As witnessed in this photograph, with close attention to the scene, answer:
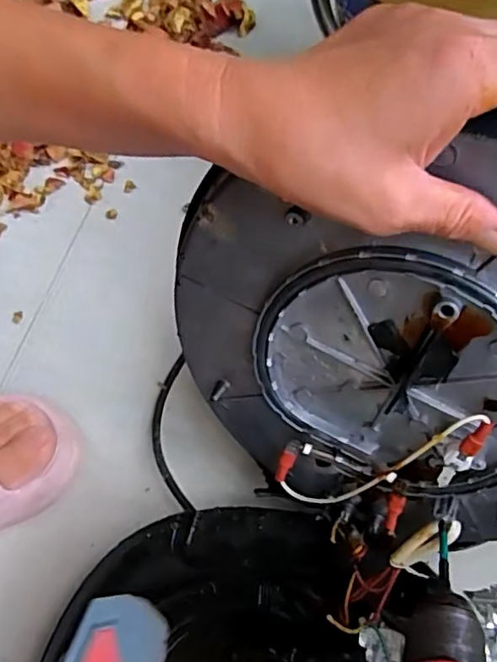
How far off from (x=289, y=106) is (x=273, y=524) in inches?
12.36

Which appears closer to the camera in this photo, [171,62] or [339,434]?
[171,62]

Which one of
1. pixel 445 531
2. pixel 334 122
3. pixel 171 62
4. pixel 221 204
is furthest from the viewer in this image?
pixel 445 531

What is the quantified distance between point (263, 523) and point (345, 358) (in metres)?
0.179

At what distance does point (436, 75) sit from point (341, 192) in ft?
0.151

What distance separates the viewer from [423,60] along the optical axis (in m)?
0.192

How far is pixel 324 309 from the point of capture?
0.978 feet

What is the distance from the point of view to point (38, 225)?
0.658m

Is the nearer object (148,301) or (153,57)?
(153,57)

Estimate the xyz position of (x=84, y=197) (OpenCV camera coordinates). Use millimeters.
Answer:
(-167, -137, 663)

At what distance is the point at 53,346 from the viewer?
580 mm

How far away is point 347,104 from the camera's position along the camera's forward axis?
195mm

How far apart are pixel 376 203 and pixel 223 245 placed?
0.115m

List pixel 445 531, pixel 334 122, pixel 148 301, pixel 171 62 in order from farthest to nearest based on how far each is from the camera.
pixel 148 301 > pixel 445 531 > pixel 171 62 > pixel 334 122

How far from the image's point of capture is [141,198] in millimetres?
657

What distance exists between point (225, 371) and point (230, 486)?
169mm

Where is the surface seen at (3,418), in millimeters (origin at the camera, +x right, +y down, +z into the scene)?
(-197, 73, 511)

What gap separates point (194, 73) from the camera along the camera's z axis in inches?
8.40

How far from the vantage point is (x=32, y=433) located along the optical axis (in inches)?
19.82

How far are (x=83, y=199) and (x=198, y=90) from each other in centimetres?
48.0

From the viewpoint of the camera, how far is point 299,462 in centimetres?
37.9

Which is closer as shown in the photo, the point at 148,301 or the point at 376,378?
the point at 376,378

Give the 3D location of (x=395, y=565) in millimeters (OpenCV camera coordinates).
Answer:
(91, 145, 352)
